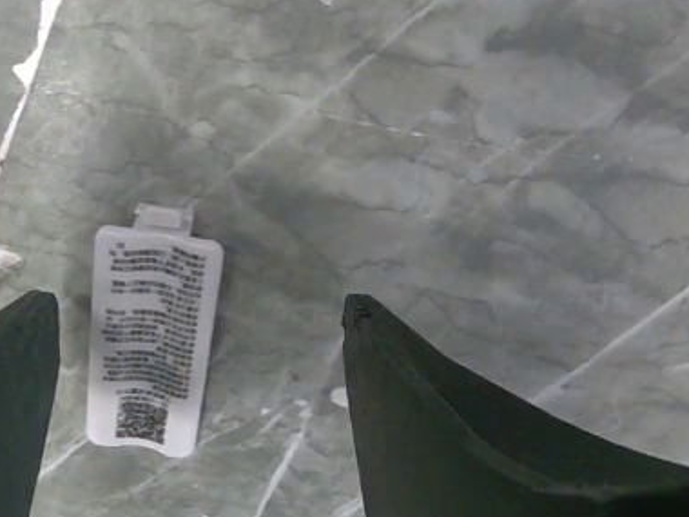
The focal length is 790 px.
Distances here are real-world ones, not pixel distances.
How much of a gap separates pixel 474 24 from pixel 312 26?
28 mm

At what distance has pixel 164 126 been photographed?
0.141 m

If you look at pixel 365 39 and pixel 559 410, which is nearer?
pixel 365 39

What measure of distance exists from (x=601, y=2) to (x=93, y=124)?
0.299 ft

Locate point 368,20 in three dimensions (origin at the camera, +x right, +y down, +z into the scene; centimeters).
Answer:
(0.4, -4.1, 13.6)

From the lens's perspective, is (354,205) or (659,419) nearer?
(354,205)

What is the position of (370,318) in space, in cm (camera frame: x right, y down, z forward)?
(0.4, 0.9, 12.6)

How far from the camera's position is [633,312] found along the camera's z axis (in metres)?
0.165

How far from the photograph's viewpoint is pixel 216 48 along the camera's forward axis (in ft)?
0.445

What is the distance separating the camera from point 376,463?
115 millimetres

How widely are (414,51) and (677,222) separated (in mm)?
60

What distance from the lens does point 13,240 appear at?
149 millimetres

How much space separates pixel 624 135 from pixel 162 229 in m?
0.086

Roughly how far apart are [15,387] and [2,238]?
0.151ft

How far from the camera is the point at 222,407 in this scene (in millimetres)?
169

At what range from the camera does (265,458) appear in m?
0.176

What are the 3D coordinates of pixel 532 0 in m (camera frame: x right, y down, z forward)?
(0.031, -0.044, 0.136)

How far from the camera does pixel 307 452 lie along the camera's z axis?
0.577 ft

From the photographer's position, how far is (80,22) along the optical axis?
0.132 meters

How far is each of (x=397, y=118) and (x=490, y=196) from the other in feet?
0.077

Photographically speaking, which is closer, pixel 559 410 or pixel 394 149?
pixel 394 149
